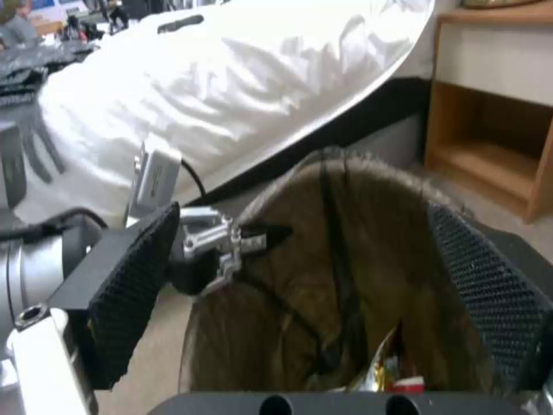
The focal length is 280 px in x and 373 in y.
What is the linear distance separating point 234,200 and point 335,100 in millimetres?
343

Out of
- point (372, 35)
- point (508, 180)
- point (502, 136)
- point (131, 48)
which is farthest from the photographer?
point (502, 136)

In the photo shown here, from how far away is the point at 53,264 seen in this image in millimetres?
213

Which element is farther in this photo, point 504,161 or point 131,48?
point 504,161

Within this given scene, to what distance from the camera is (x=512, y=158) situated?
974mm

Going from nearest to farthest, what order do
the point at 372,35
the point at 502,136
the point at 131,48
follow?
the point at 131,48 → the point at 372,35 → the point at 502,136

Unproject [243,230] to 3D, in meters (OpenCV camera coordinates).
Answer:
(-0.035, 0.019, 0.301)

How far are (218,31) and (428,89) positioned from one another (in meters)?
0.796

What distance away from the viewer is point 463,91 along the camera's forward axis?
107.0 centimetres

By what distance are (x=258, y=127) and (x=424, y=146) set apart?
80.3cm

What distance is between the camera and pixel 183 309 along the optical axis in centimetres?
77.5

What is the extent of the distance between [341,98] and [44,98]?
667 millimetres

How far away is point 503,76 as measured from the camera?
0.783 metres

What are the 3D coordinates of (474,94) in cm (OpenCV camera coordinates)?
(78.6, -33.5, 110.1)

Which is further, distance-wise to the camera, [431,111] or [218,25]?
[431,111]

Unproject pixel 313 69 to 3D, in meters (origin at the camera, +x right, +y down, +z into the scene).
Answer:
(0.094, -0.262, 0.712)

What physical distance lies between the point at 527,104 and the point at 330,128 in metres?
0.774

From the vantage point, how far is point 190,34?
606mm

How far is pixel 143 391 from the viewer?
2.082 ft

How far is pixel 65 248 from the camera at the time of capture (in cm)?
22.2

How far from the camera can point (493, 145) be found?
104.6 cm

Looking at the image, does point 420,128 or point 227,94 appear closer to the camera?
point 227,94

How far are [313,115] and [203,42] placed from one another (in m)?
0.304
